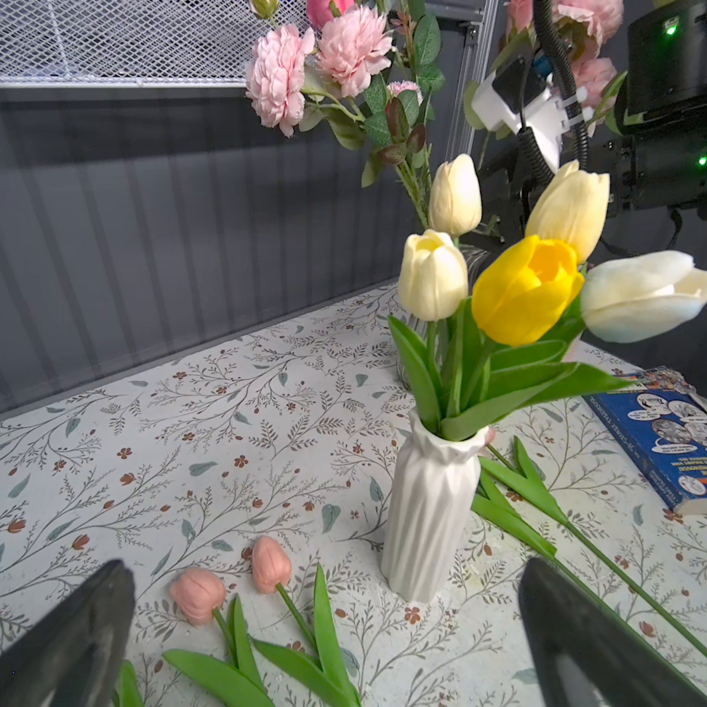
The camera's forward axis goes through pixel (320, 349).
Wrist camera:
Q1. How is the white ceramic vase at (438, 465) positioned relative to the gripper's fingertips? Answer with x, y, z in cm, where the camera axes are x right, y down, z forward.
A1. 7.8, 2.1, 17.3

